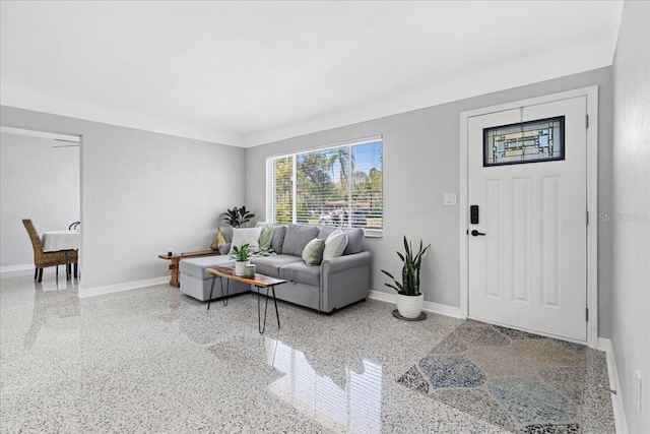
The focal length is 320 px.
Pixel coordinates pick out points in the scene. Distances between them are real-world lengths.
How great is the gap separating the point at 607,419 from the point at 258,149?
17.6 ft

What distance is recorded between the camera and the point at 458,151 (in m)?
3.37

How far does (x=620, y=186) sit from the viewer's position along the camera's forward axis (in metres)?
2.03

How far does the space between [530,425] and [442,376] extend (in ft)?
1.87

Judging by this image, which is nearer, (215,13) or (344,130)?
(215,13)

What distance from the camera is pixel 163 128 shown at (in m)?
4.91

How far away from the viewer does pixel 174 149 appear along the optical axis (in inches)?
199

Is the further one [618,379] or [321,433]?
[618,379]

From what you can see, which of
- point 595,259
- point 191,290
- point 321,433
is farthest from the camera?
point 191,290

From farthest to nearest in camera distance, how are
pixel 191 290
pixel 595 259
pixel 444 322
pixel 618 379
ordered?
pixel 191 290
pixel 444 322
pixel 595 259
pixel 618 379

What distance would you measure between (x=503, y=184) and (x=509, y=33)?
4.24 feet

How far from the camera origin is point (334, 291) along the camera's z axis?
11.5 feet

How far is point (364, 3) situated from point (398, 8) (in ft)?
0.81

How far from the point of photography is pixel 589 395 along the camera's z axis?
77.8 inches

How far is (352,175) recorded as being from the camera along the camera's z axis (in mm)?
4441

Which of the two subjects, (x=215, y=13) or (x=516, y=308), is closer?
(x=215, y=13)

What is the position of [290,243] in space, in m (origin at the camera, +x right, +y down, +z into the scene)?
(-0.49, 0.38, 4.64)

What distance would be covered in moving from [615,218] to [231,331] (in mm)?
3227

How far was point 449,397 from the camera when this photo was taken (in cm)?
195

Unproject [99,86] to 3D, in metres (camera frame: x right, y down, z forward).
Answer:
(-2.54, -1.46, 3.61)

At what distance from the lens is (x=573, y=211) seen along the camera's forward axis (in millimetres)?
2719

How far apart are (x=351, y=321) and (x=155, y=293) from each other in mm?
2831

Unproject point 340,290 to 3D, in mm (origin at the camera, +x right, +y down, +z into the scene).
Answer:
(176, 815, 3574)
